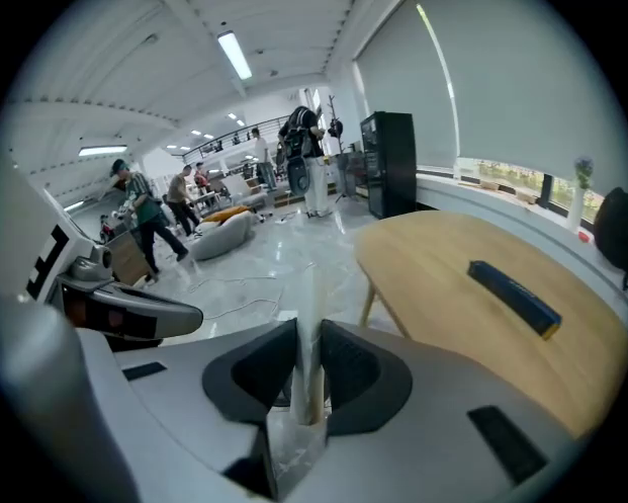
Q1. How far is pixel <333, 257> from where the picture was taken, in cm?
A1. About 117.3 centimeters

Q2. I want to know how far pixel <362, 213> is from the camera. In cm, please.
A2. About 187.6 centimeters

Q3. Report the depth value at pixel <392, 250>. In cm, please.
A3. About 34.0 centimeters

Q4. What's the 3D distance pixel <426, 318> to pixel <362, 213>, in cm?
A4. About 185.1 centimeters

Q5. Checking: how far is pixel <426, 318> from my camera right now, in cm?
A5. About 18.3 centimeters

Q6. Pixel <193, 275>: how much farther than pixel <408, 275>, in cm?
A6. About 111.9 centimeters

